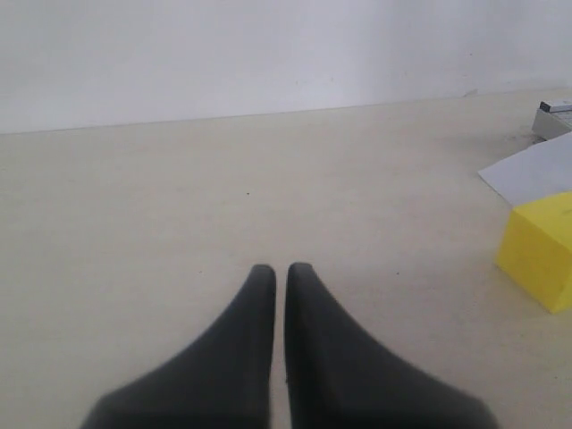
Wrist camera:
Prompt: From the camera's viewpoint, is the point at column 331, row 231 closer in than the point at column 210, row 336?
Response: No.

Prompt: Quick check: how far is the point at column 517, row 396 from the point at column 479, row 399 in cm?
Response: 2.4 centimetres.

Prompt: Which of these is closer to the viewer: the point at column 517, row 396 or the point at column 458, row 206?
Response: The point at column 517, row 396.

